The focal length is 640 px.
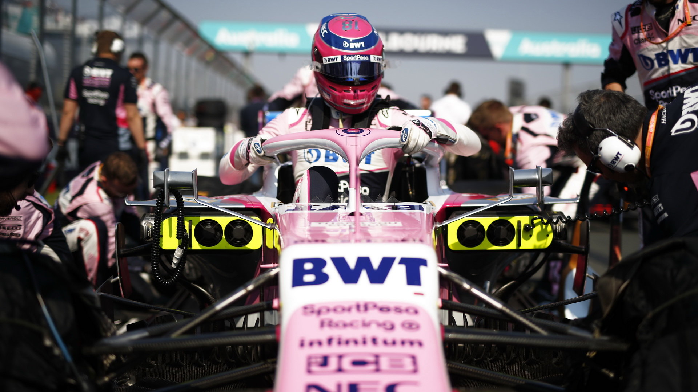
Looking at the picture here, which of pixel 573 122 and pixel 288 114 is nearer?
pixel 573 122

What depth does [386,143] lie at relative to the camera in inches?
113

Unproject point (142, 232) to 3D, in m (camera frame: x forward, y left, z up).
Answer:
(2.98, 0.96, -0.17)

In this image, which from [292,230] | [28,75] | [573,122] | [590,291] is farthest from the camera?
[28,75]

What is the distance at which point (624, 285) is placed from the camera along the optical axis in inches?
78.7

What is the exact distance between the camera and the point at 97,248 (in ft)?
14.9

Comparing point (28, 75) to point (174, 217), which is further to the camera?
point (28, 75)

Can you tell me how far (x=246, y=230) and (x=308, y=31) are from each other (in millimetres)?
30158

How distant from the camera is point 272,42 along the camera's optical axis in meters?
31.9

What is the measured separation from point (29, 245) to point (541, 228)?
2054 mm

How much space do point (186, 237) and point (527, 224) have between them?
1498mm

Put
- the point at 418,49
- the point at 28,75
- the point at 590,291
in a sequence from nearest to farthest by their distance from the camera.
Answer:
the point at 590,291 → the point at 28,75 → the point at 418,49

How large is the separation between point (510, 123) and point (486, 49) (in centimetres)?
2723

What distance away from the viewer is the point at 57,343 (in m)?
1.83

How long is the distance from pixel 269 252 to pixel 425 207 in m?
0.71

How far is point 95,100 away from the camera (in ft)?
20.5

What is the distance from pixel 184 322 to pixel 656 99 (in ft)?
10.3

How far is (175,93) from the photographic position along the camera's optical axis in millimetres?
17078

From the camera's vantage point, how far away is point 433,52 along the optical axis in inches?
1245

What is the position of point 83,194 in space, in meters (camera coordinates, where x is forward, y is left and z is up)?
(4.80, 1.99, 0.02)

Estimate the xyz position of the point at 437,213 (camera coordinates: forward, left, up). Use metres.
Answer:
(3.17, -0.44, -0.09)

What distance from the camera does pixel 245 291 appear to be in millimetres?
2152

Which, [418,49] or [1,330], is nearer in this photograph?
[1,330]
